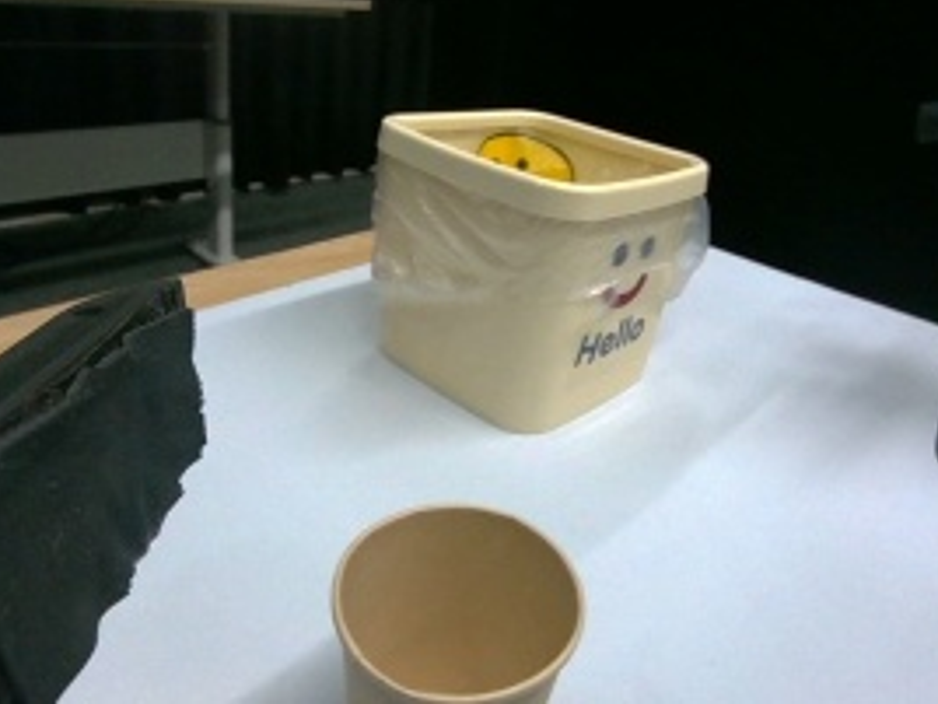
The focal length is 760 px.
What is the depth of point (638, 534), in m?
0.372
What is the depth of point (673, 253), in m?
0.452
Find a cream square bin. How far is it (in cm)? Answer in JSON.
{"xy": [530, 267], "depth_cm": 39.9}
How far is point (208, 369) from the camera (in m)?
0.455
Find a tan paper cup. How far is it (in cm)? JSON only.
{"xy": [456, 593], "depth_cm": 26.6}
